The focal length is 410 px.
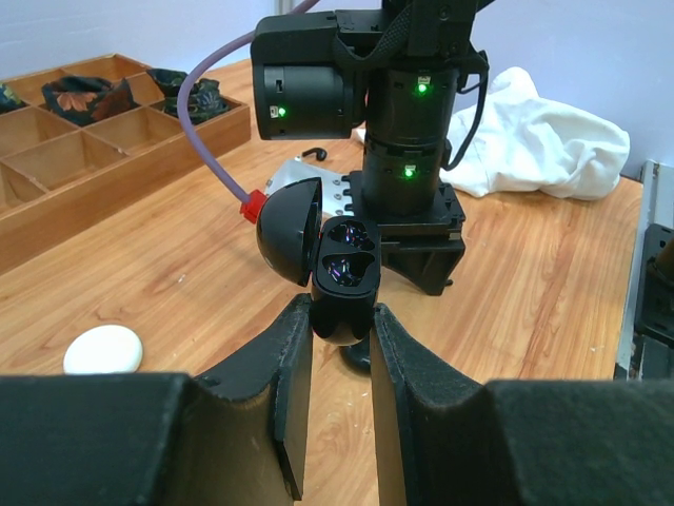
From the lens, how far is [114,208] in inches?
16.36

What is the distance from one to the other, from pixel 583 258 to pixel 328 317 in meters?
0.42

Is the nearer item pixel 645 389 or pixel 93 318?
pixel 645 389

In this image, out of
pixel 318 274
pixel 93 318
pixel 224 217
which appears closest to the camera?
pixel 318 274

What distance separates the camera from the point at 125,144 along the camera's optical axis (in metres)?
0.49

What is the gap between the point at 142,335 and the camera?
1.047 feet

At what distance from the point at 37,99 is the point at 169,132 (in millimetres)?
200

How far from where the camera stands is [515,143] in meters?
0.53

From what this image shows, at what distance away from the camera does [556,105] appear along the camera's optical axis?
50.7 cm

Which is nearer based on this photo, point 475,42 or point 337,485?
point 337,485

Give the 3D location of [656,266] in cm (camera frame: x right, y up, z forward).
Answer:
(32.8, -1.0, 42.5)

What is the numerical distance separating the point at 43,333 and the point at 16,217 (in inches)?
4.06

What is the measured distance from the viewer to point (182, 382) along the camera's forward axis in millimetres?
39

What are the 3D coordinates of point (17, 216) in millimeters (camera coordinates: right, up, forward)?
(-270, 33, 336)

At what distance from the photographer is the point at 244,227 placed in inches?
16.76

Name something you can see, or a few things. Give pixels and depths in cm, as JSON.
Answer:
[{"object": "open black charging case", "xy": [342, 279], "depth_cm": 12.0}]

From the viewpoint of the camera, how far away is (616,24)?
584 mm

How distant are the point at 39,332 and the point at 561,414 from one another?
37.7 cm
